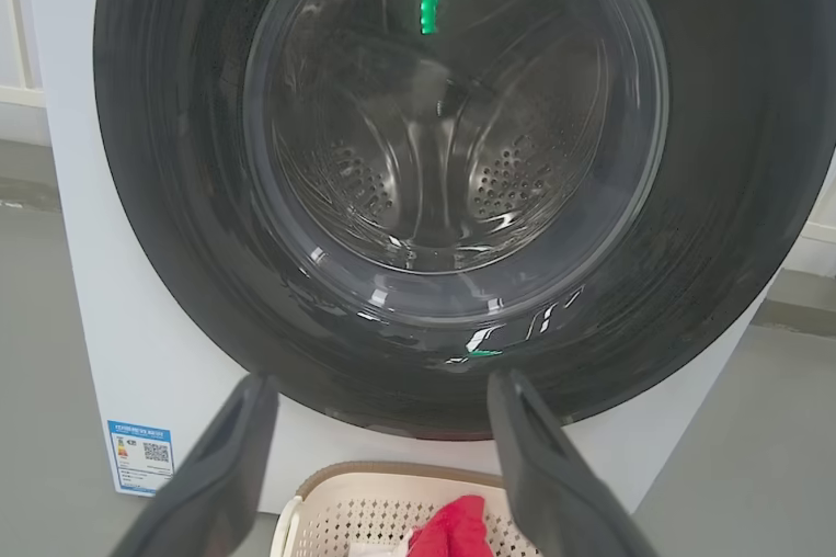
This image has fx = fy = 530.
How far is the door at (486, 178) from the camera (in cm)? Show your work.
Real size ≈ 51.4 cm
Endpoints: (113, 178), (823, 178)
Size in the image = 823 - 113 = 710 px
Distance from the camera = focal length · real size / size in the image = 530 · 51.4 / 710 = 38.4 cm
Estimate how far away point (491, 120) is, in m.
0.425
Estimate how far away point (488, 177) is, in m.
0.454
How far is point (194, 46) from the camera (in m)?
0.374
